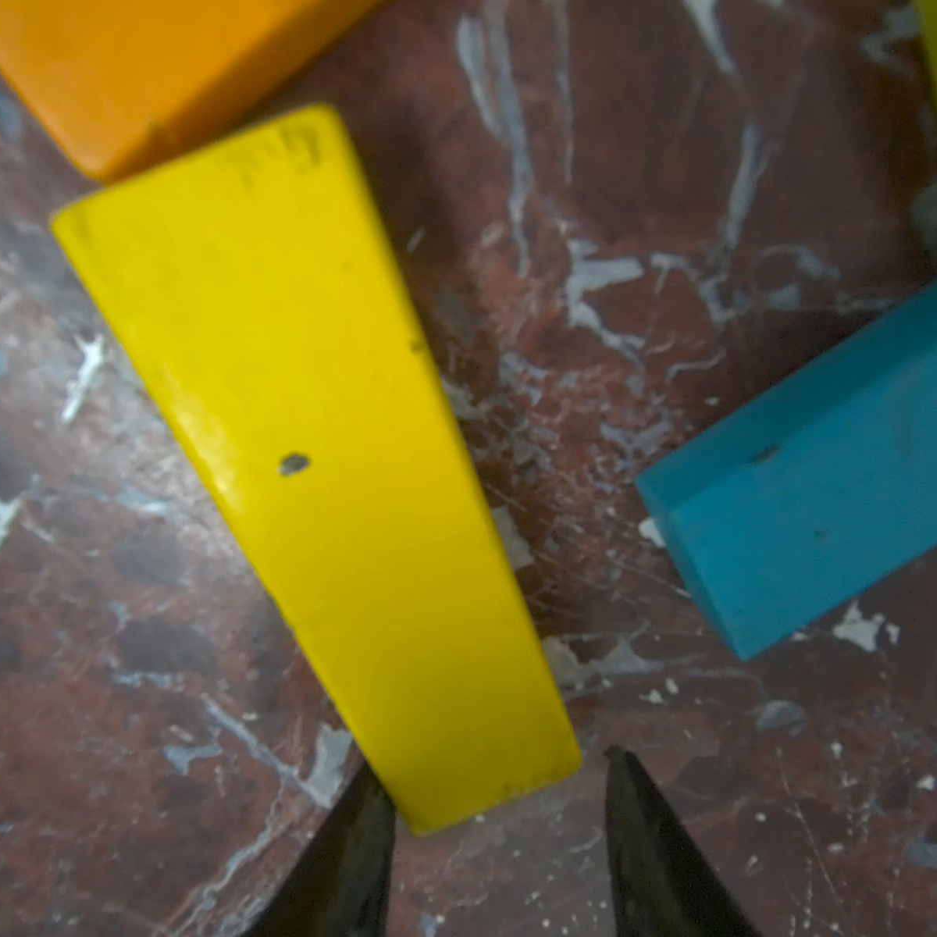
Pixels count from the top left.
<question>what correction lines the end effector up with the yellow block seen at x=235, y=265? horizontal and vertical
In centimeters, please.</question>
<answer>Left: 2.7 cm; up: 8.1 cm</answer>
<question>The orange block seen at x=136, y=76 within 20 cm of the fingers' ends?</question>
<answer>Yes</answer>
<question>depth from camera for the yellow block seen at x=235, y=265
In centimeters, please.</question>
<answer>5.4 cm</answer>
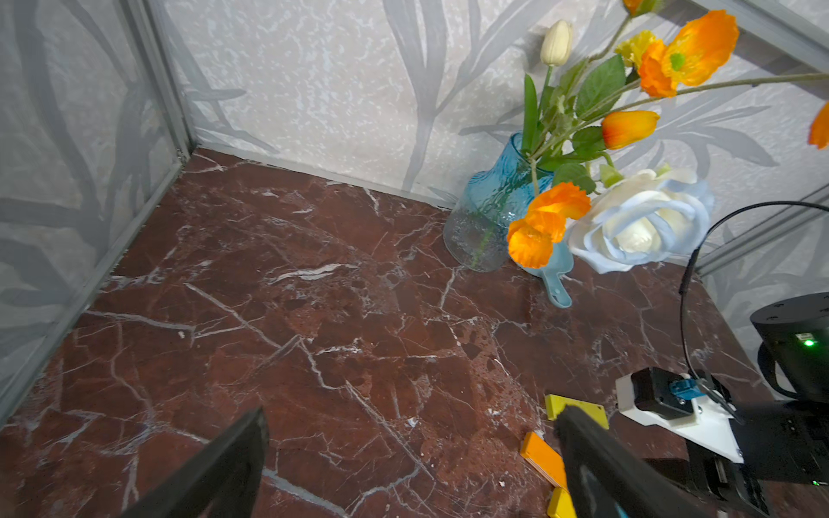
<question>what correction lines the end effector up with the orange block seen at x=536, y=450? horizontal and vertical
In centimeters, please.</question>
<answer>Right: 15.4 cm; down: 27.5 cm</answer>
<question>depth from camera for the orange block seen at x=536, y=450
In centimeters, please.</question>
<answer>36.0 cm</answer>
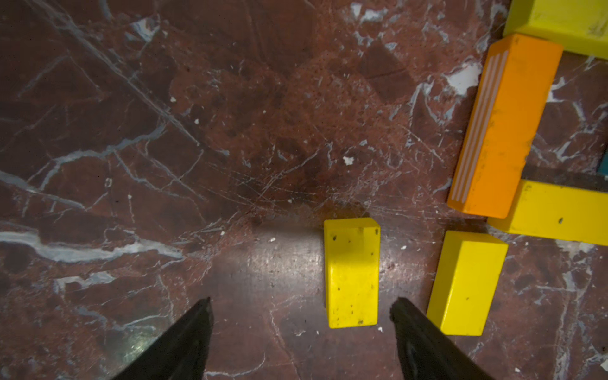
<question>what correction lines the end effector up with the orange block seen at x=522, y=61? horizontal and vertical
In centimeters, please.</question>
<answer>Right: 11.1 cm; up: 9.4 cm</answer>
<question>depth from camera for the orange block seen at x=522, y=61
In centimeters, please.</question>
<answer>10.7 cm</answer>
